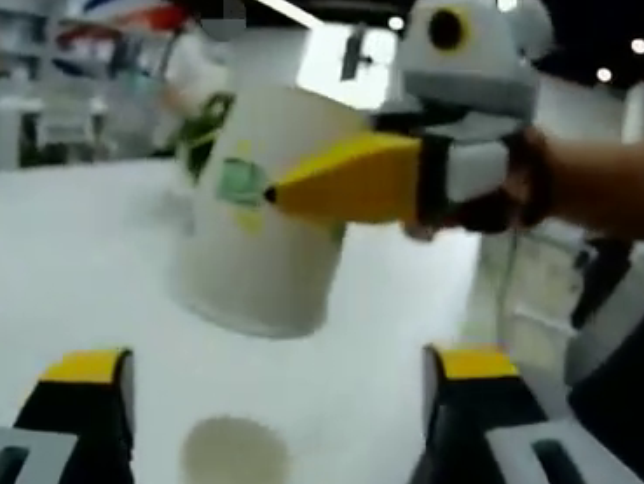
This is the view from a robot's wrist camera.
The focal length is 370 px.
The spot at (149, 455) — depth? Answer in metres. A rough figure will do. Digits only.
0.28

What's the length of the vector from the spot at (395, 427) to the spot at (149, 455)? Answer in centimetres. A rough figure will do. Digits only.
27

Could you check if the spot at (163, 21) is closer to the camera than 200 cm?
no

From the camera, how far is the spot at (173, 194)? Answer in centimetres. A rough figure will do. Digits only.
99

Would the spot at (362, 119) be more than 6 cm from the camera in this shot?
yes

